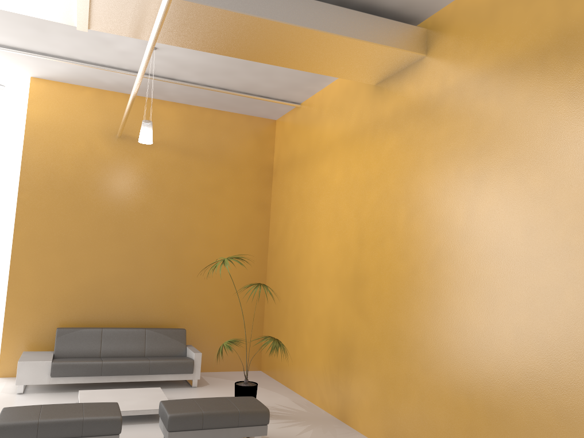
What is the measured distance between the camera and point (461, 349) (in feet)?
14.5

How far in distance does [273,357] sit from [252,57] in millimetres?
5021

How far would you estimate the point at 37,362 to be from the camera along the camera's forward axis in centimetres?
666

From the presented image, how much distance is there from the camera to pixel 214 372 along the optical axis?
858 centimetres

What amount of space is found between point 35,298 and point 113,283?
3.67 feet

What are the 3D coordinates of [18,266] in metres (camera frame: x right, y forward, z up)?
(-4.06, 7.56, -0.71)

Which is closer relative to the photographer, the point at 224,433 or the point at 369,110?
the point at 224,433

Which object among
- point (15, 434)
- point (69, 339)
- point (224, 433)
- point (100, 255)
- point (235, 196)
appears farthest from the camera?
point (235, 196)

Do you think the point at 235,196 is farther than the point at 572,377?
Yes

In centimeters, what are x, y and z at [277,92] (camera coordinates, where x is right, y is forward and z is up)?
(-22, 784, 195)

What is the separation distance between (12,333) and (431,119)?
656cm

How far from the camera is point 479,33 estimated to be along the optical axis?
15.0 ft

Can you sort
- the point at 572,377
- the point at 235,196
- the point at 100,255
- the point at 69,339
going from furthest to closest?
1. the point at 235,196
2. the point at 100,255
3. the point at 69,339
4. the point at 572,377

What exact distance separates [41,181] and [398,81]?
5496mm

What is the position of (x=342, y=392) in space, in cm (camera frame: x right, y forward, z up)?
(62, 625, -213)

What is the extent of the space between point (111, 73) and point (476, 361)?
20.4 feet

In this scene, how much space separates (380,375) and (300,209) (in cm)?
314

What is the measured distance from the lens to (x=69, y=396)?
6611mm

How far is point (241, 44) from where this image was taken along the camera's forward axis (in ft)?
16.9

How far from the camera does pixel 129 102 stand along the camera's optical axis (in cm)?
637

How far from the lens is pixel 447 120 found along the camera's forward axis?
4881mm

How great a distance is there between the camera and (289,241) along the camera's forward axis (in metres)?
8.23

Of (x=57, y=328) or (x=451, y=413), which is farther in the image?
(x=57, y=328)
